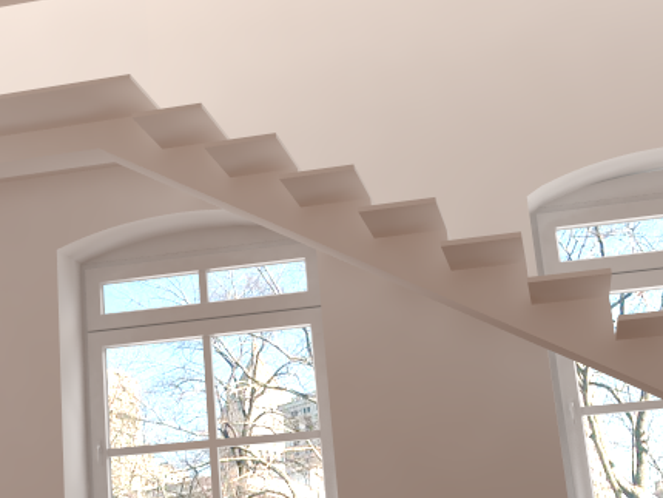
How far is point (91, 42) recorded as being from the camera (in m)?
6.96

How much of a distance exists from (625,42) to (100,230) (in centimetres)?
265

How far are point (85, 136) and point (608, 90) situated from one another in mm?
2411

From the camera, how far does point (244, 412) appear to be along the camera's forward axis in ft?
28.0

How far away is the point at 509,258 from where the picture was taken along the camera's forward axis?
556 cm

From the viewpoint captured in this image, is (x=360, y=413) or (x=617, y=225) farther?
(x=617, y=225)

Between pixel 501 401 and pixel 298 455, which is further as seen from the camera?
pixel 298 455

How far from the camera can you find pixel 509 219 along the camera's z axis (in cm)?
639

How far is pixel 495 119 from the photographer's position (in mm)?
6505

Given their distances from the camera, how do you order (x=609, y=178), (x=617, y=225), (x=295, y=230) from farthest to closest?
(x=617, y=225) > (x=609, y=178) > (x=295, y=230)

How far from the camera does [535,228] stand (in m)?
6.72

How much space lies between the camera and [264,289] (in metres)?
8.70

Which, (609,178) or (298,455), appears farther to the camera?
(298,455)

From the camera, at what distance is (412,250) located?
574cm

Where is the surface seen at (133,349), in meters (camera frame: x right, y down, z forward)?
(-1.27, 0.65, 8.75)

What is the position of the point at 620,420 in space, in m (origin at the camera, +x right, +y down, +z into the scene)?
(1.65, 0.98, 8.17)

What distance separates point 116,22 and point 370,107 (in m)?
1.42

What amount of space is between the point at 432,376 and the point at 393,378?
0.57 feet

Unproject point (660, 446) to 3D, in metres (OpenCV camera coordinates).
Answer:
(1.86, 1.12, 8.11)

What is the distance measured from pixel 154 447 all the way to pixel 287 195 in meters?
1.66

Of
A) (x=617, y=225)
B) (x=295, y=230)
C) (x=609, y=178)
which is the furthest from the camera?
(x=617, y=225)

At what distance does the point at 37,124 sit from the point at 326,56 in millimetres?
1501

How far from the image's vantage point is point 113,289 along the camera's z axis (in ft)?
29.1
